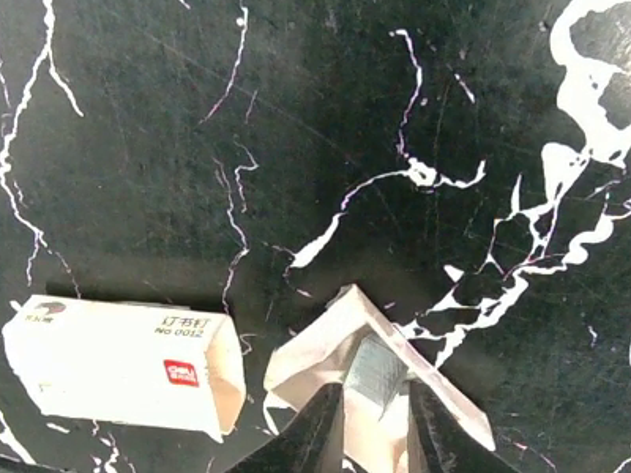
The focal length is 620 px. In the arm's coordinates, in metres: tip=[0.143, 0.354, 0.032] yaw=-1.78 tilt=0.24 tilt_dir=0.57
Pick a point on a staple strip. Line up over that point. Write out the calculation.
Staple strip: pixel (377, 374)
Going straight down, the gripper lands at: (377, 389)
Gap right in the picture: about -0.001 m
Gap up in the picture: about 0.003 m
Picture right, in the arm's axes = (cos(yaw), sin(yaw)) = (cos(-1.78), sin(-1.78)) = (-0.208, -0.978)
Picture up, in the arm's axes = (-sin(yaw), cos(yaw)) = (0.978, -0.208)
Move = gap right * picture right + gap up * picture up = -0.001 * (-0.208, -0.978) + 0.003 * (0.978, -0.208) = (0.003, 0.000) m
Goal = tip + move = (0.143, 0.354) + (0.003, 0.000) = (0.146, 0.354) m
Length of the move = sqrt(0.003^2 + 0.000^2) = 0.003 m
Lined up already (within 0.02 m)? 0.003 < 0.02, so yes
